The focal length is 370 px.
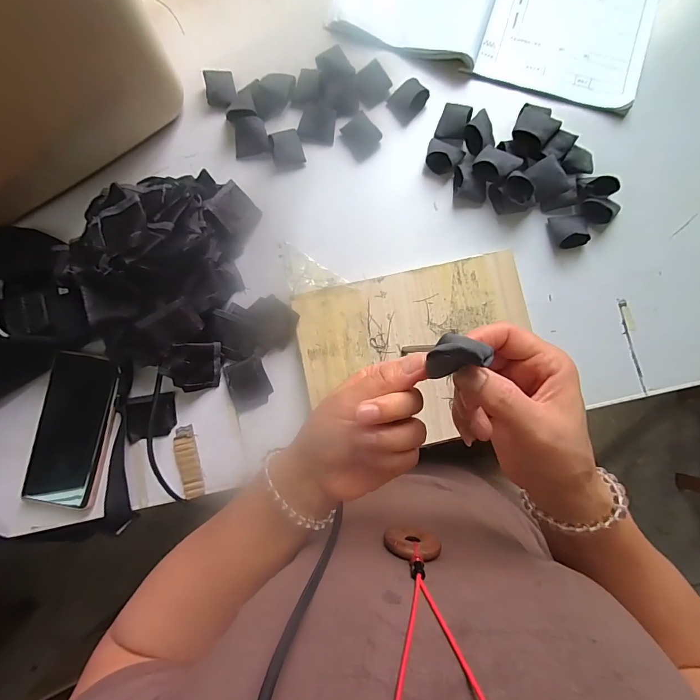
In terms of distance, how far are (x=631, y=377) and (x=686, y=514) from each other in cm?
105.1

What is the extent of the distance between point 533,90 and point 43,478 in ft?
2.36

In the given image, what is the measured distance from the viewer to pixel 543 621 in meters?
0.19

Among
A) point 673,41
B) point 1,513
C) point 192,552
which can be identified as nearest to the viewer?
point 192,552

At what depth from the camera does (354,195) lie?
44.0cm

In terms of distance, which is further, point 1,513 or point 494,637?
point 1,513

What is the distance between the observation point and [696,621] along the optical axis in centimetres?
25.6

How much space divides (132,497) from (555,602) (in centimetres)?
40.3

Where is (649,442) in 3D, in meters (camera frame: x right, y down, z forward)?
(0.900, 0.277, 1.097)

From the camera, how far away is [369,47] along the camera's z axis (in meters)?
0.45

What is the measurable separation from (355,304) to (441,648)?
0.30 m

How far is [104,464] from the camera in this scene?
0.41m

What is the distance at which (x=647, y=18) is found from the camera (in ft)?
1.46

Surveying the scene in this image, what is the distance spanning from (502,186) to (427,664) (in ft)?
1.40

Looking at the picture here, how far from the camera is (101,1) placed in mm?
310

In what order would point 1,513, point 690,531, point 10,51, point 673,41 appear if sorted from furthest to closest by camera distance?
1. point 690,531
2. point 673,41
3. point 1,513
4. point 10,51

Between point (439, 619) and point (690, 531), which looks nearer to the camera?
point (439, 619)

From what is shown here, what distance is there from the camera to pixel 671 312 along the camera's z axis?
1.342ft

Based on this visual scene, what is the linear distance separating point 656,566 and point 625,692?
12.7cm

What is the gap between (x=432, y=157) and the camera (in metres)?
0.42

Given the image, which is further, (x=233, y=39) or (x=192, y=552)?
(x=233, y=39)

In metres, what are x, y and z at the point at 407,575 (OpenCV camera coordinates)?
(0.034, 0.132, 0.215)

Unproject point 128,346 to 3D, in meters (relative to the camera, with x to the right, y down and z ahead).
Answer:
(-0.226, -0.003, 0.378)
